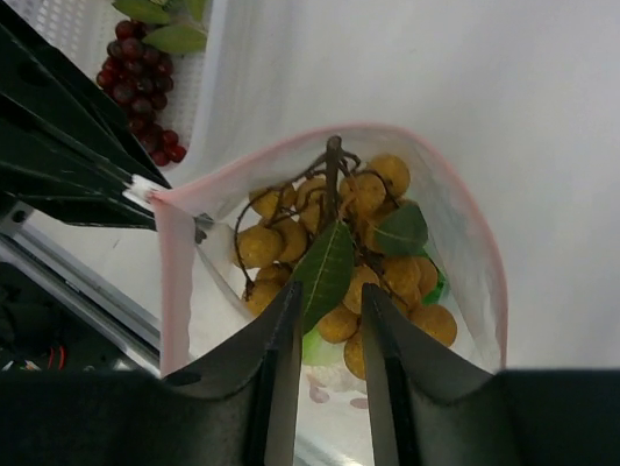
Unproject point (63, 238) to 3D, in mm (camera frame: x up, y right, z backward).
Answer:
(-6, -293, -556)

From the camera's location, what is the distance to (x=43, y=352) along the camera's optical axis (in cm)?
52.0

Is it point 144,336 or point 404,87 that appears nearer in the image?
point 404,87

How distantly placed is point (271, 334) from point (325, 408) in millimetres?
391

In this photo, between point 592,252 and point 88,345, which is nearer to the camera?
point 592,252

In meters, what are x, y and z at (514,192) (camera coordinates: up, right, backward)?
(0.040, 0.203, -0.439)

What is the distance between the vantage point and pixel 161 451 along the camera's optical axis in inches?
1.62

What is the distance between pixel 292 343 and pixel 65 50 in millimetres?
581

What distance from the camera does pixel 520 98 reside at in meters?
0.449

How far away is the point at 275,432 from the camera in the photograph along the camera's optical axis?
0.084m

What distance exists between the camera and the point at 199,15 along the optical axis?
509mm

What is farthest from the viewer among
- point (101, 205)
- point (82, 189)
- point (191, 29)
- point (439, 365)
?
point (191, 29)

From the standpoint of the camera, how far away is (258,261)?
19.0cm

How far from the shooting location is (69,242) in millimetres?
553

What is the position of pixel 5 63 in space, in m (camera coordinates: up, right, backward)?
(0.059, -0.106, -0.163)

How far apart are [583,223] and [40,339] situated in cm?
57.4

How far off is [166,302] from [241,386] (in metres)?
0.115

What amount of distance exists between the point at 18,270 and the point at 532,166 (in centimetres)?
59.0

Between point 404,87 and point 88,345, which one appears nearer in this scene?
point 404,87

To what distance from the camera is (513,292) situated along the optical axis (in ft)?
1.403

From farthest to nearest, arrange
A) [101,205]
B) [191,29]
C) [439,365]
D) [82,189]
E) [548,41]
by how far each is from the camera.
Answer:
[191,29] > [548,41] > [101,205] > [82,189] > [439,365]

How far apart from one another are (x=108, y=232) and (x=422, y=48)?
410 mm

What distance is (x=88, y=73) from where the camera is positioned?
57.1 centimetres
